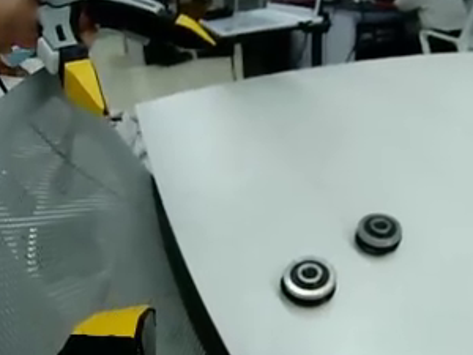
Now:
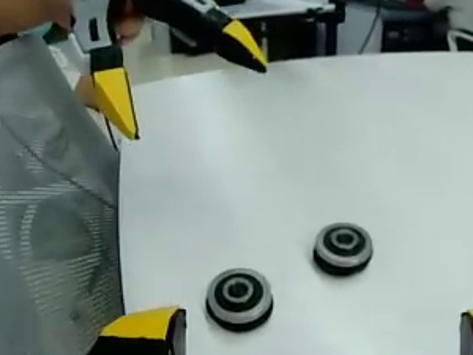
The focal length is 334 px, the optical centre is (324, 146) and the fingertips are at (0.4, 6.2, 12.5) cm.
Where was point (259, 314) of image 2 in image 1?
[327, 291]
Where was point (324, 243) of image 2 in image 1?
[365, 230]
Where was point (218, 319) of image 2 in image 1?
[294, 298]
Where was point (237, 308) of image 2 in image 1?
[310, 287]
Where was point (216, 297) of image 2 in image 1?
[292, 279]
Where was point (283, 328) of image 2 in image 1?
[344, 300]
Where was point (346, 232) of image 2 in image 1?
[380, 220]
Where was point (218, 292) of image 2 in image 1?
[293, 275]
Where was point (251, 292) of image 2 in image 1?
[320, 274]
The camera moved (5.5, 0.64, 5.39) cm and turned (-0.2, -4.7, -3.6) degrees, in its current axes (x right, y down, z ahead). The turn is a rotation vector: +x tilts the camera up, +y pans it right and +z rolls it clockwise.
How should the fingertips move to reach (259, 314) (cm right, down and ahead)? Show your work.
In image 1: (327, 291)
Lens distortion: too large to triangulate
Estimated depth ≈ 18.0 cm
Right of the camera ≈ -3.9 cm
Down from the camera ≈ 10.1 cm
From the fingertips = (right, down, depth) − fingertips = (-3.9, 10.1, 18.0) − (0.4, 6.2, 12.5) = (-4.3, 3.9, 5.5) cm
If I closed now, would that point be between the fingertips? no
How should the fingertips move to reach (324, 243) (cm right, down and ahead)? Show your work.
In image 1: (365, 230)
Lens distortion: small
With the camera's turn undone = (365, 230) rotated by (0.2, 4.7, 3.6) degrees = (388, 233)
Parallax in x = 388 − 324 = 64 px
Pixels from centre = 388 − 324 = 64 px
Depth = (focal length × move right − pixels from centre × move ahead) / parallax = (334 × 5.5 − 64 × 5.39) / 64 = (1837 − 344.96) / 64 = 1492.04 / 64 = 23.3 cm
Right of the camera ≈ -0.1 cm
Down from the camera ≈ 7.0 cm
From the fingertips = (right, down, depth) − fingertips = (-0.1, 7.0, 23.3) − (0.4, 6.2, 12.5) = (-0.5, 0.8, 10.8) cm
If I closed now, would that point be between the fingertips? no
